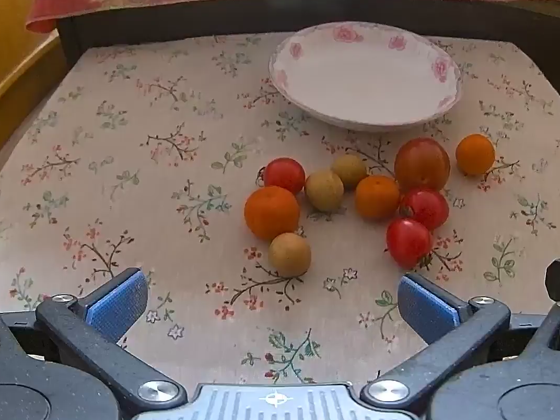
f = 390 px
Q1. is the small brown round fruit at (289,253) more than 6.3cm across
A1. no

Q2. To be placed on the red fruit at (286,173), does the red cherry tomato at (408,237) have to go down or up in the frame?
A2. up

Q3. Look at the red cherry tomato at (408,237): is the small brown round fruit at (289,253) to its left or its right in the photo?
A3. left

Q4. Using the red cherry tomato at (408,237) as the anchor, say whether the red fruit at (286,173) is right or left of it in the image.
A4. left

